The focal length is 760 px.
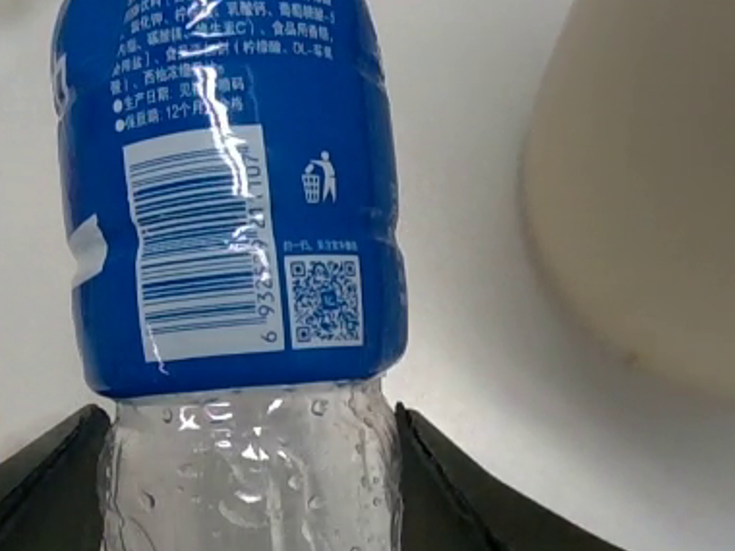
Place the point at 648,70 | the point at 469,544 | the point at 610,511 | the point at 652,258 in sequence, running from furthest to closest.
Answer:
the point at 610,511 > the point at 652,258 > the point at 648,70 > the point at 469,544

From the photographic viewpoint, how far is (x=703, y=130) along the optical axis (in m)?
0.221

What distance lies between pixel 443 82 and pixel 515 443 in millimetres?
188

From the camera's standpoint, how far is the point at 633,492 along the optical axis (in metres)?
0.349

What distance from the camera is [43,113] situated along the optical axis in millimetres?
386

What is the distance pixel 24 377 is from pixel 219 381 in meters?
0.266

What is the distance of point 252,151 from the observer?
12.2 centimetres

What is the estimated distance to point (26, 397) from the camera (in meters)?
0.339

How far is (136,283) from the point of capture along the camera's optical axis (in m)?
0.119

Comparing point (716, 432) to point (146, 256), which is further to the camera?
point (716, 432)

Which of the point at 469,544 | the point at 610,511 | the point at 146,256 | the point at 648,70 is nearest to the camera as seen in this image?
the point at 469,544

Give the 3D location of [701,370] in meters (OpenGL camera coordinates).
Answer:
(0.140, -0.041, -0.333)

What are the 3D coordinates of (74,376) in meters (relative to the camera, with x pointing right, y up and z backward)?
(-0.139, -0.047, -0.344)

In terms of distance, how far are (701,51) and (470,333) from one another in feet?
0.599

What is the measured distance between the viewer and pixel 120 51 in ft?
0.410

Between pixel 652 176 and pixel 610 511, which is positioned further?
pixel 610 511

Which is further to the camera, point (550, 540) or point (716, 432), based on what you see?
point (716, 432)

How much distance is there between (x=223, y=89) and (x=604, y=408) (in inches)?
11.31

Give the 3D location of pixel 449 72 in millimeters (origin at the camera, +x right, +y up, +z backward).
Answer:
(42, 105, -411)

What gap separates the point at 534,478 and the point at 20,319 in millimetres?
254

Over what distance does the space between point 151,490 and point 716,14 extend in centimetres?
17.2

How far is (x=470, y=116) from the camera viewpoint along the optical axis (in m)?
0.403

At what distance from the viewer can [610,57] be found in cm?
26.3
